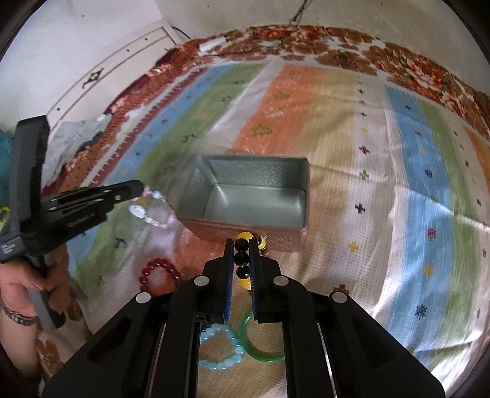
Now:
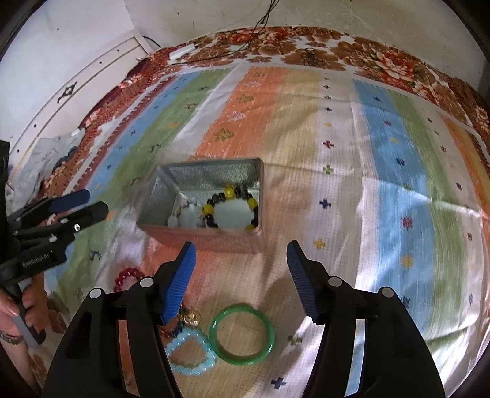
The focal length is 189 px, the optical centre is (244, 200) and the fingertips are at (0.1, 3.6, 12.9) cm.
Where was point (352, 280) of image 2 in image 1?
[379, 284]
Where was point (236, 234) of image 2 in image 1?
[280, 232]
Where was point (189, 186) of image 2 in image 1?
[227, 180]
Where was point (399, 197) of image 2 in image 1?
[426, 208]
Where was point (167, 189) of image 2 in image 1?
[205, 180]
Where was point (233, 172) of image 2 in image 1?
[276, 170]
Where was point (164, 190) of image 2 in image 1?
[202, 182]
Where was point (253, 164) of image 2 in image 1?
[296, 163]
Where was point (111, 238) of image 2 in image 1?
[139, 227]
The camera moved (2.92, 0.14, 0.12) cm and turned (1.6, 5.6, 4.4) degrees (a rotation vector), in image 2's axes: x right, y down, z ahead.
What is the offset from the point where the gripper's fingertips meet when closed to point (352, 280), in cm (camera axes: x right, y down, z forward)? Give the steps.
In image 1: (379, 284)
Lens distortion: too large to triangulate
Depth by eye ≈ 17.9 cm
Right of the camera ≈ 12.6 cm
Down from the camera ≈ 9.3 cm
From the fingertips = (right, down, depth) − fingertips = (12.6, 9.3, 17.9) − (0.1, 3.6, 12.9) = (12.5, 5.7, 5.0) cm
Between the fingers? no
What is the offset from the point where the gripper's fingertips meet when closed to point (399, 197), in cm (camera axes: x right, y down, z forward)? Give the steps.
In image 1: (426, 208)
Lens distortion: too large to triangulate
Depth by eye ≈ 21.5 cm
Right of the camera ≈ 23.6 cm
Down from the camera ≈ -0.5 cm
From the fingertips = (right, down, depth) − fingertips = (23.6, -0.5, 21.5) − (0.1, 3.6, 12.9) = (23.5, -4.1, 8.6) cm
Between the fingers? no
